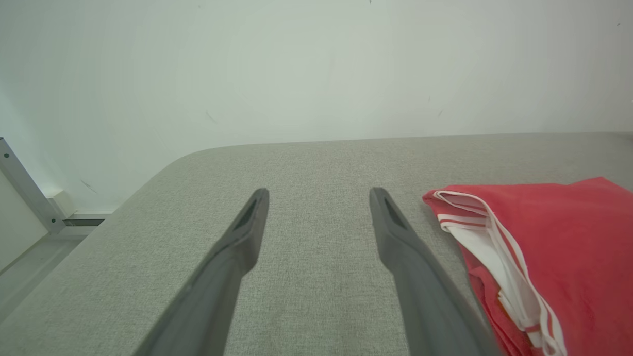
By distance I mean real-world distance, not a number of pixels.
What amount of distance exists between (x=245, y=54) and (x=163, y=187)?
374 millimetres

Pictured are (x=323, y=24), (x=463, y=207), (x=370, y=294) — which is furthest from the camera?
(x=323, y=24)

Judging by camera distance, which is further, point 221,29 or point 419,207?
point 221,29

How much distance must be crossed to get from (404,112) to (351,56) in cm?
19.2

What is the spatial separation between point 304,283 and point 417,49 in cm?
58.2

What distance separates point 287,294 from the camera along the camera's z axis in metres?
0.212

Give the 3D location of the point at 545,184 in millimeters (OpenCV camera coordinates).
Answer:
(257, 7, 273)

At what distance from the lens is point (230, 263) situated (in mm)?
73

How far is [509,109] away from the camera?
63.1 centimetres

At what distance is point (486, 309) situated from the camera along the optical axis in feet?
0.599

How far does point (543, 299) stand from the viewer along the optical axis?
6.30 inches

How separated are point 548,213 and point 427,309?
0.239 m

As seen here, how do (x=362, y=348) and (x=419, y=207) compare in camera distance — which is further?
(x=419, y=207)

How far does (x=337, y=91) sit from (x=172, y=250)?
1.679ft

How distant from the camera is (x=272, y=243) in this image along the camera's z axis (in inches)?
10.21

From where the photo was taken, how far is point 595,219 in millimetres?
202

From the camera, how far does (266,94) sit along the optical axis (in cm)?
63.9

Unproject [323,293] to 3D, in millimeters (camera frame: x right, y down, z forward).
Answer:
(6, 99, 211)

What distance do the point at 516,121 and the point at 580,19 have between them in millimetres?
245

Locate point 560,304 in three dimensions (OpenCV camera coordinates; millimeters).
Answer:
(168, 87, 160)

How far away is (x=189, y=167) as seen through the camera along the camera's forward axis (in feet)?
1.489

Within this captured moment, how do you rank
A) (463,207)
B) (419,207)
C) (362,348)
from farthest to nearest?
(419,207) > (463,207) > (362,348)
